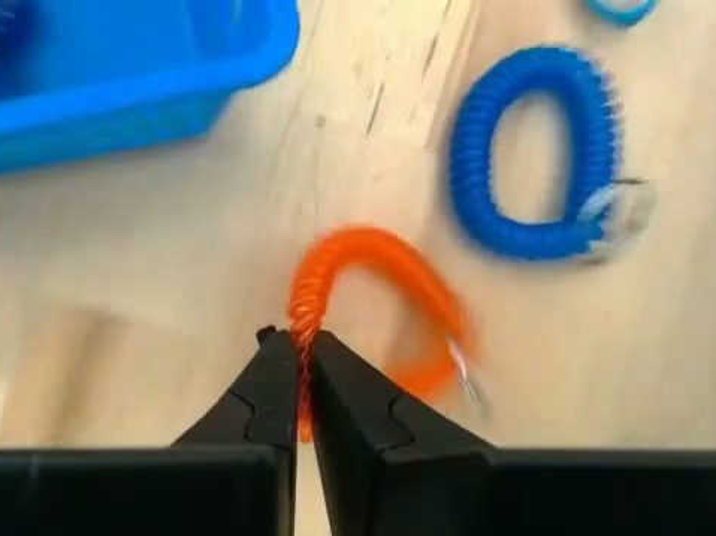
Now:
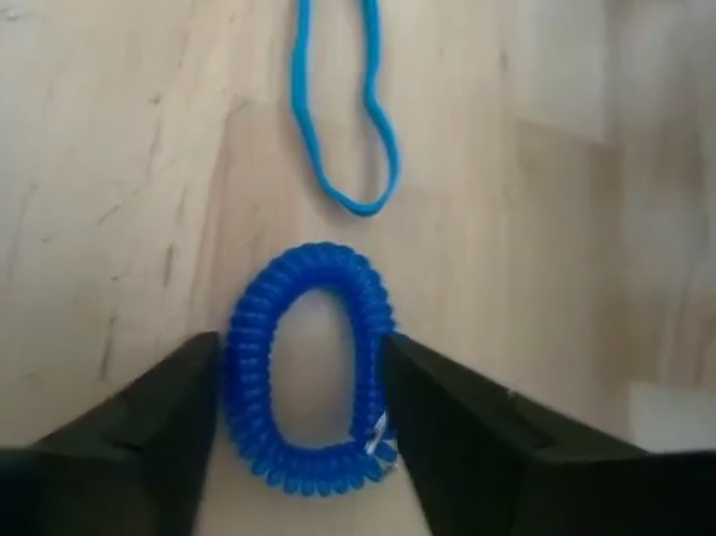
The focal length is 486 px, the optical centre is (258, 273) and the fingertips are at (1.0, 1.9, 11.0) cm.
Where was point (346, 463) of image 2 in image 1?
[557, 235]
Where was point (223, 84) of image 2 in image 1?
out of view
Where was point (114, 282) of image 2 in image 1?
[384, 60]
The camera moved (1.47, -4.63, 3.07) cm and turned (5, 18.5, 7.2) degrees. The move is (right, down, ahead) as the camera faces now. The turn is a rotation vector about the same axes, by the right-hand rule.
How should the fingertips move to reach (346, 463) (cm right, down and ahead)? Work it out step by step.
Match in image 1: (557, 235)
Lens distortion: small
Without the rotation = (557, 235) rotated by (-5, -18.5, -7.2) degrees = (367, 257)
Shift in y = 257 - 463 = -206 px
Pixels from centre = 257 - 273 = -16 px
Depth = (focal length * move down - pixels from centre * move ahead) / shift = (486 * (-4.63) - (-16) * 3.07) / (-206) = (-2250.18 - (-49.12)) / (-206) = -2201.06 / (-206) = 10.7 cm
Right of the camera = (x - centre x) * depth / focal length = (346 - 258) * 10.7 / 486 = 1.9 cm
Down from the camera = (y - centre y) * depth / focal length = (463 - 273) * 10.7 / 486 = 4.2 cm
Offset = (right, down, depth) - fingertips = (1.9, 4.2, 10.7) - (1.0, 1.9, 11.0) = (0.9, 2.3, -0.3) cm
Would closing now pinch that exact spot? no
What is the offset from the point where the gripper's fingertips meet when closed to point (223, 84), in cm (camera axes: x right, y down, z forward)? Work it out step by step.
Match in image 1: out of view, so can't triangulate
Depth by eye ~ 11.5 cm
Right of the camera = (x - centre x) * depth / focal length = (223 - 258) * 11.5 / 486 = -0.8 cm
Down from the camera = (y - centre y) * depth / focal length = (84 - 273) * 11.5 / 486 = -4.5 cm
Offset = (right, down, depth) - fingertips = (-0.8, -4.5, 11.5) - (1.0, 1.9, 11.0) = (-1.8, -6.4, 0.5) cm
Would closing now pinch that exact spot? no
